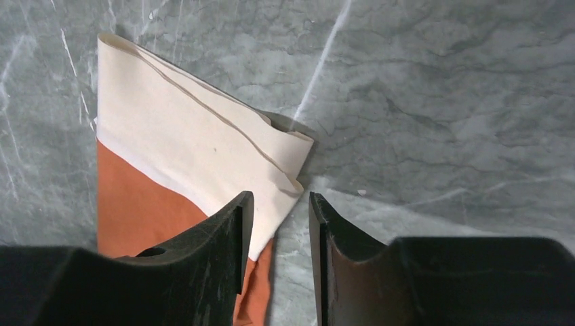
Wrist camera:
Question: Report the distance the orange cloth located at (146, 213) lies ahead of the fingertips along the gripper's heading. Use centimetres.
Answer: 3.9 centimetres.

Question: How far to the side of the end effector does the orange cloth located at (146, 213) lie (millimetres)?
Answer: Left 113 millimetres.

